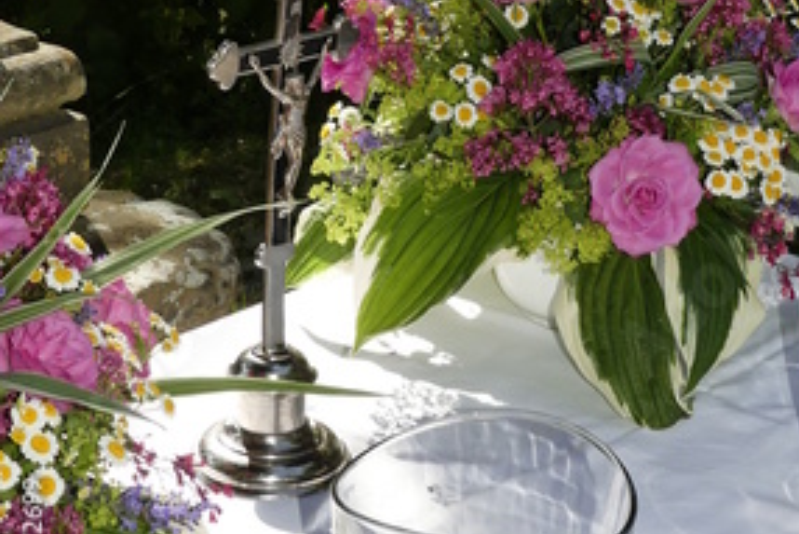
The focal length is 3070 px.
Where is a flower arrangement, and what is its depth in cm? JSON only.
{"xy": [585, 96], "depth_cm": 207.1}
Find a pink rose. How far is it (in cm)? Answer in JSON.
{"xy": [646, 194], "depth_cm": 200.7}
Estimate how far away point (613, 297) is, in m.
2.05
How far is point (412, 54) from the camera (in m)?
2.10
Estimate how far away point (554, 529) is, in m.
1.74
